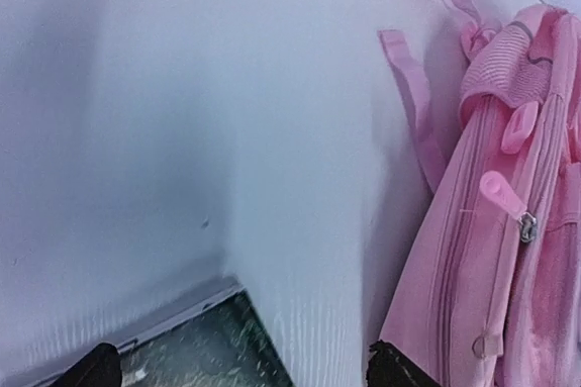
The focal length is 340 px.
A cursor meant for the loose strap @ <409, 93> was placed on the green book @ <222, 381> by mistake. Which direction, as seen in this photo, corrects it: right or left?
Right.

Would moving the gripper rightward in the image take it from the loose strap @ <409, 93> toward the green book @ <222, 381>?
No.

